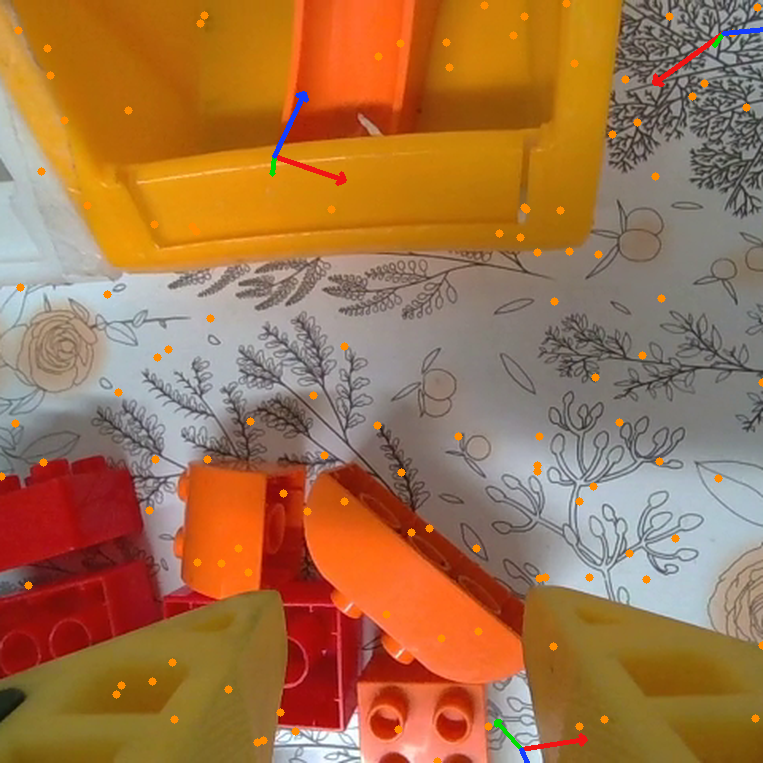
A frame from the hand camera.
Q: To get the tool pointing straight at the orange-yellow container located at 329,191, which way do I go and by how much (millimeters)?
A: 16mm to the left, 51mm up
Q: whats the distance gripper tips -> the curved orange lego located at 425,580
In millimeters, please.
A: About 48mm
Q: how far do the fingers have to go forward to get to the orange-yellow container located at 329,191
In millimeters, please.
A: About 77mm
